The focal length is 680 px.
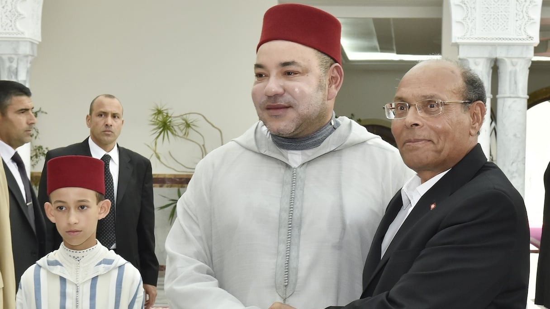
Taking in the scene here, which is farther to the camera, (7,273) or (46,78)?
(46,78)

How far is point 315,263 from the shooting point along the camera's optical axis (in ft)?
5.85

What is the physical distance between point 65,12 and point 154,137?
1.85 m

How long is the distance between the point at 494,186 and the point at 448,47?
251 inches

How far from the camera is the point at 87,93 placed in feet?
26.8

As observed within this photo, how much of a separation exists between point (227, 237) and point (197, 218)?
0.11m

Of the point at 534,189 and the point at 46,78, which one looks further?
the point at 534,189

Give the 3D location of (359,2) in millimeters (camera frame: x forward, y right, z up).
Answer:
(7680, 959, 1731)

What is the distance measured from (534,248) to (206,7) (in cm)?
560

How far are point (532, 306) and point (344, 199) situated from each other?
4.95 m

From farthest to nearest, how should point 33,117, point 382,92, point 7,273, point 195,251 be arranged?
1. point 382,92
2. point 33,117
3. point 7,273
4. point 195,251

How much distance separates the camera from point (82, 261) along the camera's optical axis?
236 cm

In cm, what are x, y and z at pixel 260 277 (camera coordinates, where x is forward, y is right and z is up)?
(179, -4, -33)

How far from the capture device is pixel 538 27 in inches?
254

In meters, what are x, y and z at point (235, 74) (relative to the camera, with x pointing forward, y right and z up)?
(8.00, -0.47, 0.95)

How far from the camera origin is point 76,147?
13.6 ft

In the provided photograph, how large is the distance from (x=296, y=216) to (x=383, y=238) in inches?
9.8

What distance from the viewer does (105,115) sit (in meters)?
4.26

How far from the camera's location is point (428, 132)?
5.26 feet

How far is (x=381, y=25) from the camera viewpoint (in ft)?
34.7

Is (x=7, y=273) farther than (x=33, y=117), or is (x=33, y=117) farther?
(x=33, y=117)

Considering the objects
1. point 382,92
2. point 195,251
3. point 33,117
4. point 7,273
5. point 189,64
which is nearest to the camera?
point 195,251

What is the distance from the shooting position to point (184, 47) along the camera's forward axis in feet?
26.6
